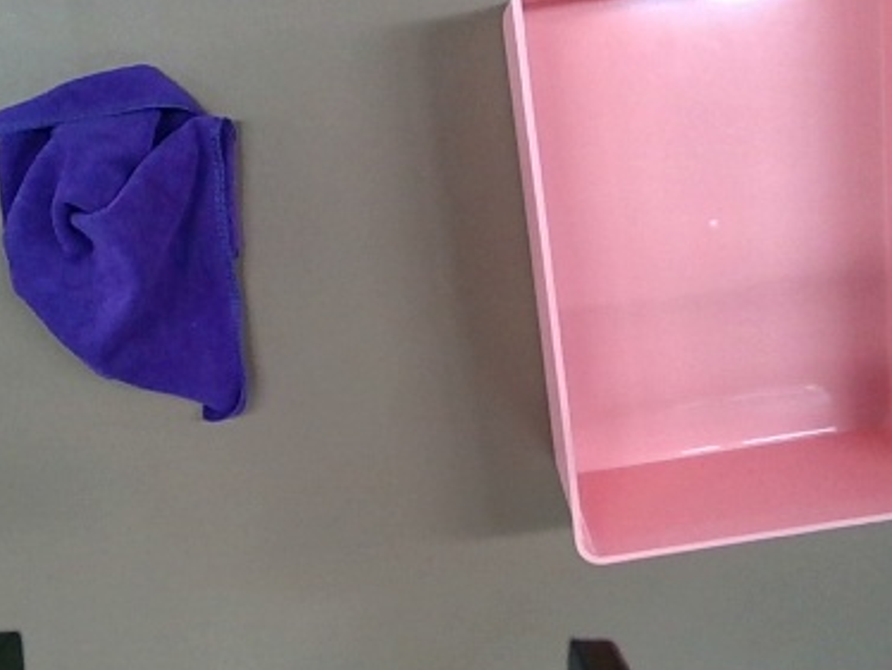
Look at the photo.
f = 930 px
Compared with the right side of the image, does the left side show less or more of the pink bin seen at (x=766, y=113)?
less
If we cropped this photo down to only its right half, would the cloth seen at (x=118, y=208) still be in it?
no
